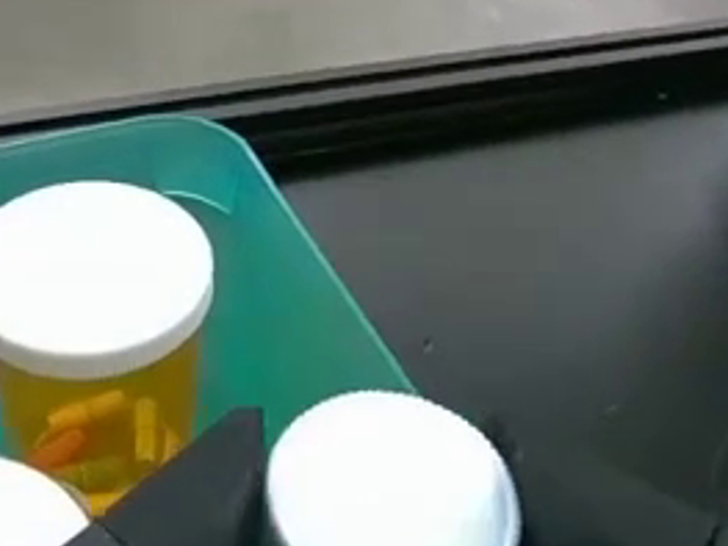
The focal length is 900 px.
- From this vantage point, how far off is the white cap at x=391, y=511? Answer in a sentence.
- Along the camera's viewing axis, the white cap at x=391, y=511 is 8.9 centimetres out.
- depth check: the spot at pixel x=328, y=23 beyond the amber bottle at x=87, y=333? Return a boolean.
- True
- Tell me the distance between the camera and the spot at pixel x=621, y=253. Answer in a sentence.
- From the viewpoint of this photo, the spot at pixel x=621, y=253 is 28.8 centimetres away.
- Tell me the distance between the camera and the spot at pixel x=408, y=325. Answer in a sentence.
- From the lens, the spot at pixel x=408, y=325 is about 25.1 centimetres away.
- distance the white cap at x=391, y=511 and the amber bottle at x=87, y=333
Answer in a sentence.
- The white cap at x=391, y=511 and the amber bottle at x=87, y=333 sit about 7.6 centimetres from each other.
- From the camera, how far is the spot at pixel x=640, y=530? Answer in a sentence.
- In this image, the depth of the spot at pixel x=640, y=530 is roughly 7.5 centimetres.
